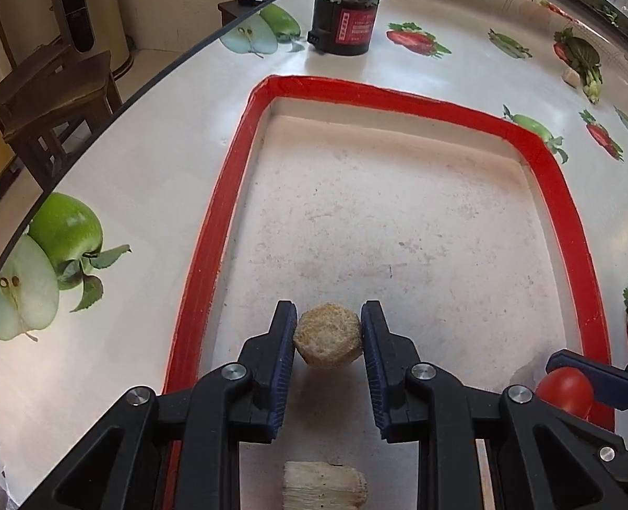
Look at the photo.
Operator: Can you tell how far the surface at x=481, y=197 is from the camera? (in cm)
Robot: About 18.2 cm.
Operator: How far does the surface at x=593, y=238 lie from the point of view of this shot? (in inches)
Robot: About 7.2 in.
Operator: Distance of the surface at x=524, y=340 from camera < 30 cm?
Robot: Yes.
